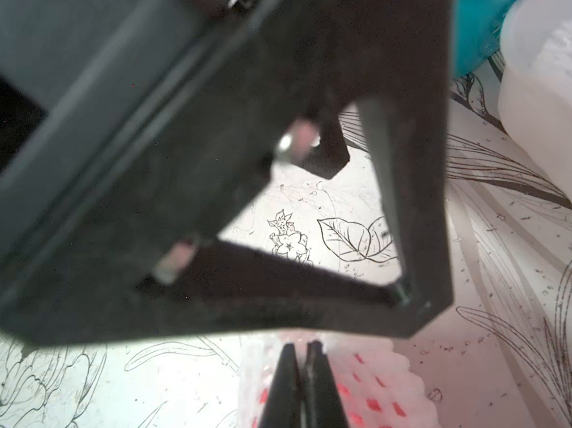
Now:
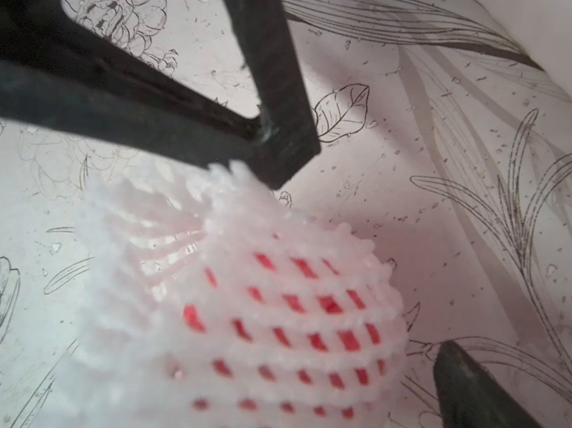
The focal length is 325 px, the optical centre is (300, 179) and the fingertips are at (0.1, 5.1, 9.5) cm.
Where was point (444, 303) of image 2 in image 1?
out of view
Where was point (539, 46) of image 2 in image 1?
out of view
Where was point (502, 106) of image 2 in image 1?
[547, 248]
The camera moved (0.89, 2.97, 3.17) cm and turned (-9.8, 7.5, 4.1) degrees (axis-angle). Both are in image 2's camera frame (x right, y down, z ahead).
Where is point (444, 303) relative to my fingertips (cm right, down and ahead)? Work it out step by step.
Match in image 1: out of view, so can't triangulate
Estimated depth ≈ 14.9 cm
Right of the camera ≈ 6.6 cm
Down from the camera ≈ 5.3 cm
Offset = (right, down, depth) − fingertips = (6.6, 5.3, 14.9) − (0.1, 5.1, 9.5) = (6.5, 0.2, 5.4) cm
Between the fingers? no
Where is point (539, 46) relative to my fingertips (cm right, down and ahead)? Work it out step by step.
Match in image 1: out of view, so can't triangulate
Estimated depth ≈ 15.9 cm
Right of the camera ≈ 11.7 cm
Down from the camera ≈ -6.1 cm
Offset = (right, down, depth) − fingertips = (11.7, -6.1, 15.9) − (0.1, 5.1, 9.5) = (11.6, -11.2, 6.4) cm
Between the fingers? no
